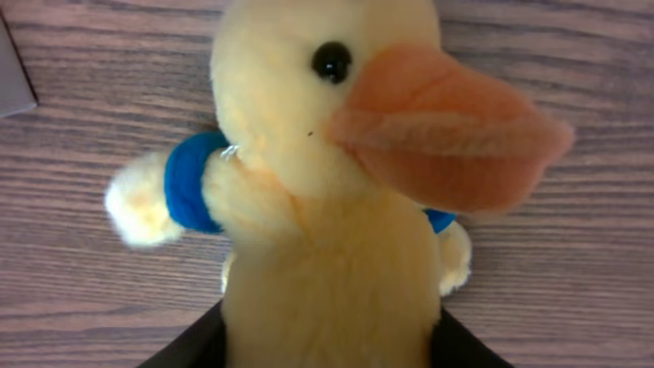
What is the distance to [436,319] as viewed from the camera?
0.07 meters

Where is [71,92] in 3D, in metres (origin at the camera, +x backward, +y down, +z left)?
(-0.107, -0.029, 0.083)

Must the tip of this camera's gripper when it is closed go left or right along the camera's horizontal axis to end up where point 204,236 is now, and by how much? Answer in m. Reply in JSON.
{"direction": "left", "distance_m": 0.046}

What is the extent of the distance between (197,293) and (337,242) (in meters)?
0.10

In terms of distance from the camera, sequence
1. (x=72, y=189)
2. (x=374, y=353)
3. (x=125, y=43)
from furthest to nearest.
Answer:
1. (x=72, y=189)
2. (x=125, y=43)
3. (x=374, y=353)

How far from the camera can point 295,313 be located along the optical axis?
6.4 centimetres

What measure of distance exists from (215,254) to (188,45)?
7.8cm

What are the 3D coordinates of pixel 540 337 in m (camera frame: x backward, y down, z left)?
(-0.138, 0.065, -0.091)

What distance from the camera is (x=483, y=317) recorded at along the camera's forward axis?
13.5 centimetres

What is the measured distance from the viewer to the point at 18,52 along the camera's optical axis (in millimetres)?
103

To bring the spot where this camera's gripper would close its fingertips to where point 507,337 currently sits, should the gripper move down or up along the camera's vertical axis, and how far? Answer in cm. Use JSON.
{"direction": "down", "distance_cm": 3.1}

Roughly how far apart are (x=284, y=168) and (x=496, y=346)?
13.2 cm

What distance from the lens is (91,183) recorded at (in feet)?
0.40

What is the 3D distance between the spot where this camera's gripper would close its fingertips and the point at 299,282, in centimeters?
3.4

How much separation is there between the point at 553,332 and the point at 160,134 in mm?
170

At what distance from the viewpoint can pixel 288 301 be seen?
0.07 metres

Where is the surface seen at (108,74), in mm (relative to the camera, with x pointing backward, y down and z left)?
(-103, -34, 68)

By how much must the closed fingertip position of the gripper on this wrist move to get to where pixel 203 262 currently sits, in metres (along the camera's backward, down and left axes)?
(-0.041, -0.002, 0.049)

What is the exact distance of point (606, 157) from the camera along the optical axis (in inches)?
3.97

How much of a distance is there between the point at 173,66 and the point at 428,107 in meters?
0.08

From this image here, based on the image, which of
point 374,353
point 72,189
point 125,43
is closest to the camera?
point 374,353

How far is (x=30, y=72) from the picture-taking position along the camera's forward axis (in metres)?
0.10

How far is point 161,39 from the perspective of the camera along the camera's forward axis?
3.82 inches

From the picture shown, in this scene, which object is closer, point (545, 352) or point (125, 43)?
point (125, 43)

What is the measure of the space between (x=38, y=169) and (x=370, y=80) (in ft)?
0.42

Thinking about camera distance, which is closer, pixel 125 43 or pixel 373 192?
pixel 373 192

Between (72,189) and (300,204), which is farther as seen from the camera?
(72,189)
